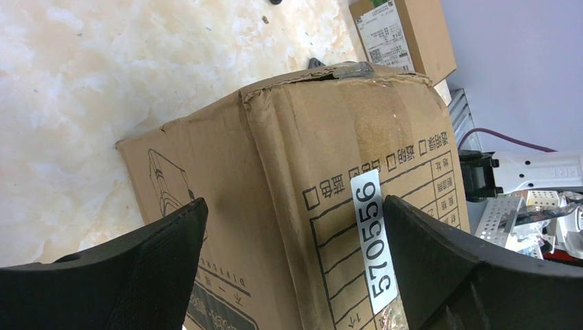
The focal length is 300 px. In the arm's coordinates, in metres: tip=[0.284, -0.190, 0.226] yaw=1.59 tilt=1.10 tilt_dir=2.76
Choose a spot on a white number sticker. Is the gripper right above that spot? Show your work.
White number sticker: at (365, 185)
Spot straight below the gripper: (296, 203)
Error right in the image ≈ 0.018 m
Error up in the image ≈ 0.010 m
Image right, in the arm's axes = (cos(yaw), sin(yaw)) = (cos(1.59), sin(1.59)) = (-0.019, 1.000)
Image up, in the arm's axes = (-sin(yaw), cos(yaw)) = (-1.000, -0.019)
Move = error right × image right + error up × image up = 0.018 × (-0.019, 1.000) + 0.010 × (-1.000, -0.019) = (-0.010, 0.018) m
New position = tip + move = (0.284, -0.190) + (-0.010, 0.018) = (0.274, -0.172) m
Length of the move = √((-0.010)² + 0.018²) = 0.021 m
Lined up (within 0.02 m)? 0.021 ≥ 0.02, so no
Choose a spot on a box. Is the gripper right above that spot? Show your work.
Box: at (401, 27)
Spot straight below the gripper: (296, 203)
Error right in the image ≈ 0.305 m
Error up in the image ≈ 0.262 m
Image right, in the arm's axes = (cos(yaw), sin(yaw)) = (cos(1.59), sin(1.59)) = (-0.019, 1.000)
Image up, in the arm's axes = (-sin(yaw), cos(yaw)) = (-1.000, -0.019)
Move = error right × image right + error up × image up = 0.305 × (-0.019, 1.000) + 0.262 × (-1.000, -0.019) = (-0.268, 0.300) m
New position = tip + move = (0.284, -0.190) + (-0.268, 0.300) = (0.016, 0.110) m
Length of the move = √((-0.268)² + 0.300²) = 0.402 m
Lined up (within 0.02 m)? 0.402 ≥ 0.02, so no
